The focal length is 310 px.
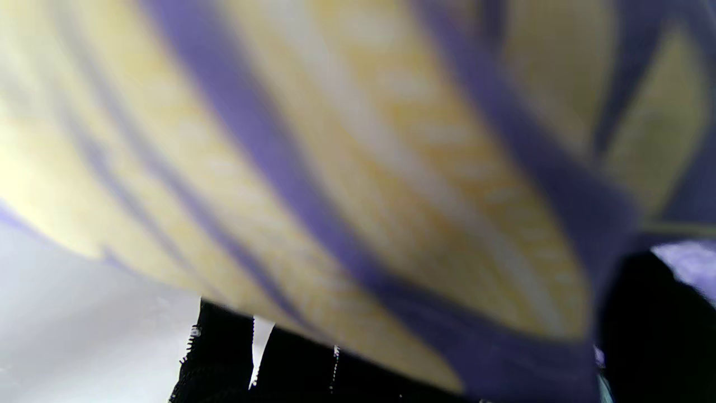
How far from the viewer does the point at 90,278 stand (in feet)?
1.587

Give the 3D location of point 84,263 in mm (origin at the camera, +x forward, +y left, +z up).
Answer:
(485, 427, -94)

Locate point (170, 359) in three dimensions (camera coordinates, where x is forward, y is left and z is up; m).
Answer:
(0.532, 0.316, -0.272)

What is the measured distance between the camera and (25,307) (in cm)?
44.4

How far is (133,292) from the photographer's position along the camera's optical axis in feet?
1.661

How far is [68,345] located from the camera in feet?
1.505

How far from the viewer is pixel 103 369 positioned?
479 mm

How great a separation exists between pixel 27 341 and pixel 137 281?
0.507 ft

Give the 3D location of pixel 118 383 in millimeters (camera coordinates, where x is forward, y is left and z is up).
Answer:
(492, 380, -292)

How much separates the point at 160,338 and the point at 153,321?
0.111 ft

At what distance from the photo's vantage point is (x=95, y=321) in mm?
477

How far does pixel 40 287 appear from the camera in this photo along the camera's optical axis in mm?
456

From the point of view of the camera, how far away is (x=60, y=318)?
459 millimetres

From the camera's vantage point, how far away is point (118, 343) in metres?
0.490

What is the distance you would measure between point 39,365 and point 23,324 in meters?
0.065
